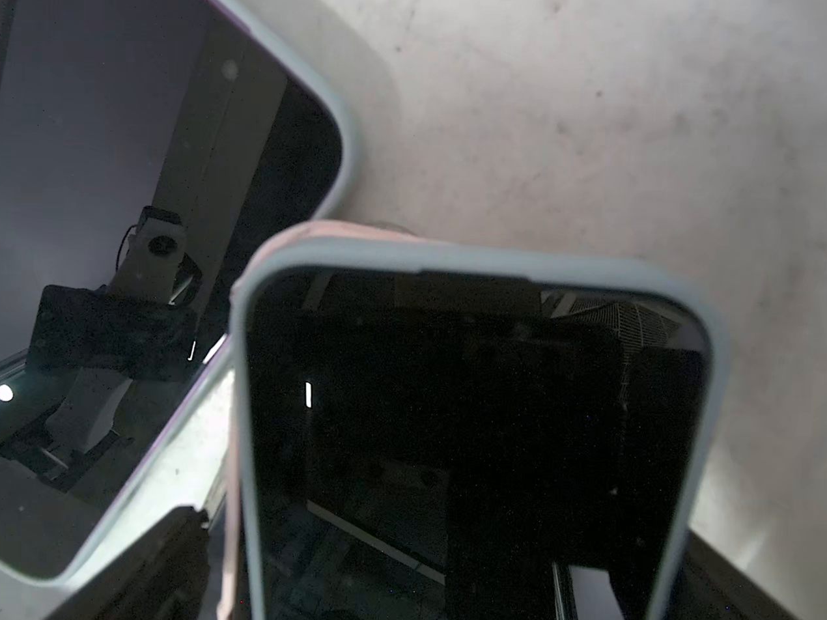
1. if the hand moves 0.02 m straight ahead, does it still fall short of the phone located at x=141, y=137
yes
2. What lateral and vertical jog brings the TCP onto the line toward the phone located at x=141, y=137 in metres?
0.057 m to the left and 0.071 m up
